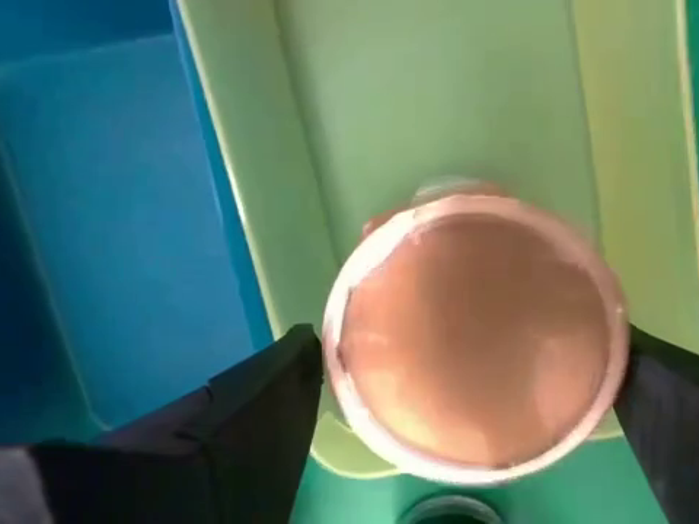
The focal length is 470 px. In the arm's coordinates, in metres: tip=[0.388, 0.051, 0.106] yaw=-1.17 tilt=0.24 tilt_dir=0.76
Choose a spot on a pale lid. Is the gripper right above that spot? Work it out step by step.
Pale lid: pixel (342, 315)
Spot straight below the gripper: (463, 350)
Error right in the image ≈ -0.025 m
Error up in the image ≈ 0.011 m
Image right, in the arm's axes = (cos(yaw), sin(yaw)) = (cos(-1.17), sin(-1.17)) = (0.390, -0.921)
Image up, in the arm's axes = (-sin(yaw), cos(yaw)) = (0.921, 0.390)
Move = error right · image right + error up · image up = -0.025 · (0.390, -0.921) + 0.011 · (0.921, 0.390) = (0.000, 0.027) m
Goal = tip + move = (0.388, 0.051) + (0.000, 0.027) = (0.388, 0.078) m
Distance to move = √(0.000² + 0.027²) = 0.027 m
Lined up (within 0.02 m)? 0.027 ≥ 0.02, so no
